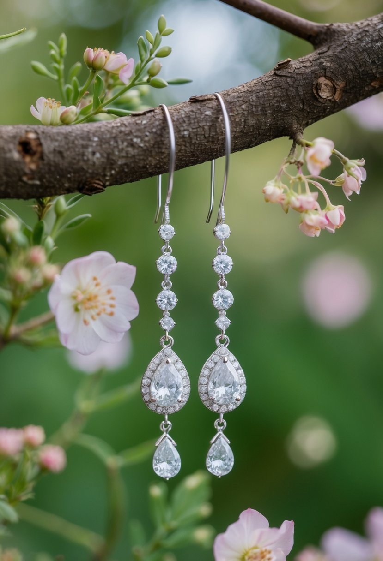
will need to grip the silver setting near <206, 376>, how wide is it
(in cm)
0.9

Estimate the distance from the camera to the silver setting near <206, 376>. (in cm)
15.9

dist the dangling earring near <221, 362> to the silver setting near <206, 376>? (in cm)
0.4

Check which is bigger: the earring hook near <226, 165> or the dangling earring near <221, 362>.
dangling earring

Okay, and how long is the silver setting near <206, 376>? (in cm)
1.2

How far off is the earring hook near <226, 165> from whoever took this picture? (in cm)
15.0

